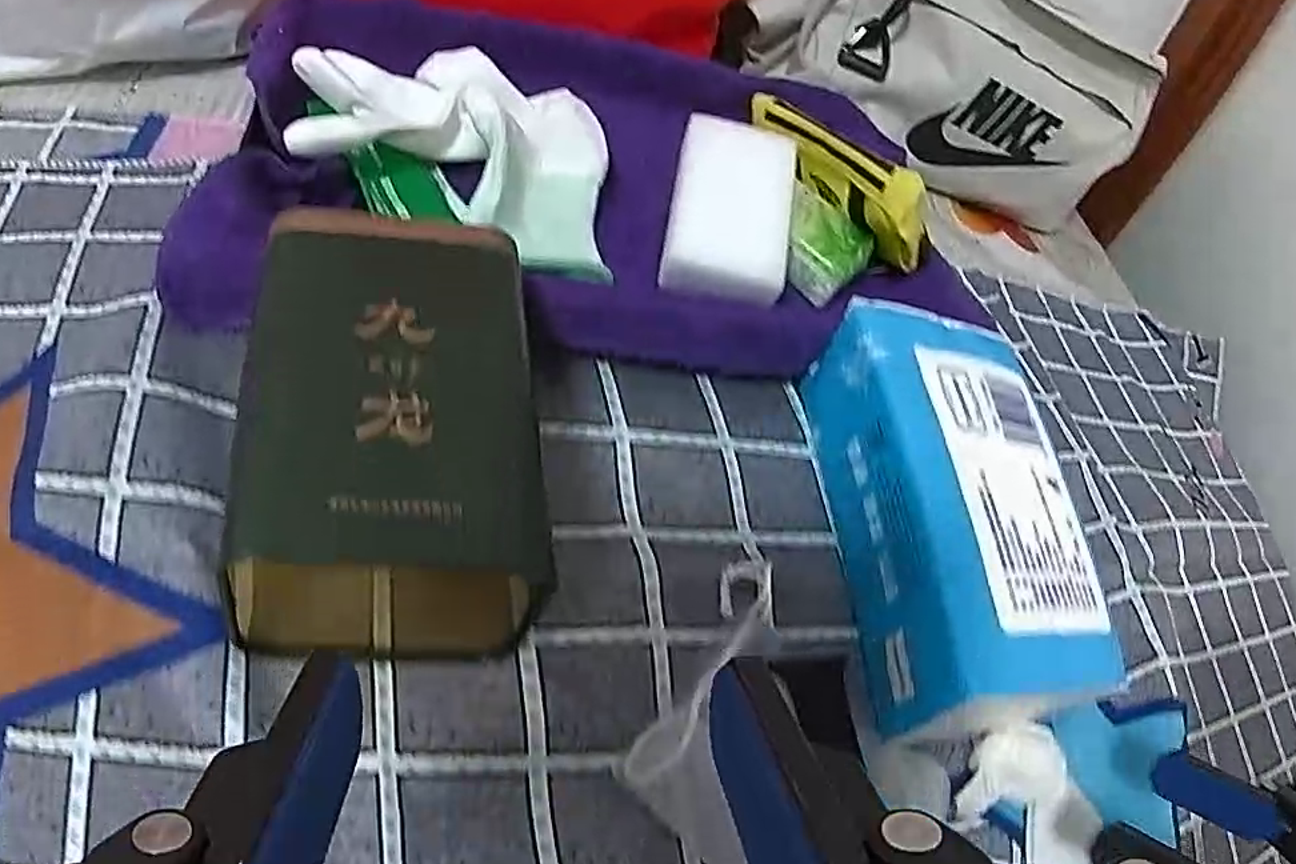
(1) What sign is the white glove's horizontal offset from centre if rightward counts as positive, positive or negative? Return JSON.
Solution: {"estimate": "negative"}
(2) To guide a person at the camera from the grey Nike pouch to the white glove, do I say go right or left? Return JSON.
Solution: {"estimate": "left"}
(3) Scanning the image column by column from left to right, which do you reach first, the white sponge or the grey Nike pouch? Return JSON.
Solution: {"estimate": "the white sponge"}
